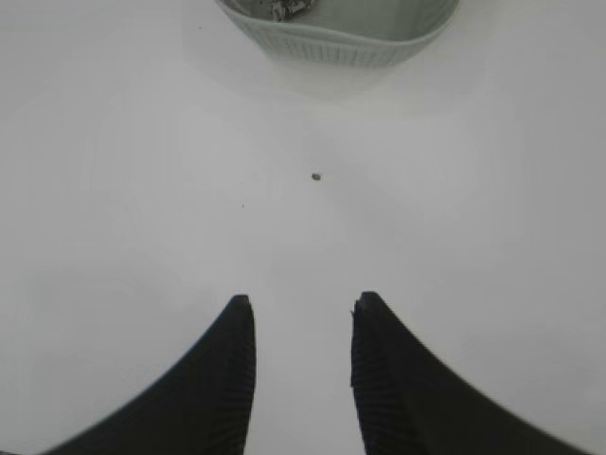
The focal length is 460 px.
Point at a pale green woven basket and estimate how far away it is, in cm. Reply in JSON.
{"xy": [401, 19], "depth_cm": 33.9}
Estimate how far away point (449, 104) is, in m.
0.342
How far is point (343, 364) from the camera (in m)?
0.347
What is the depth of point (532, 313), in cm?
33.8
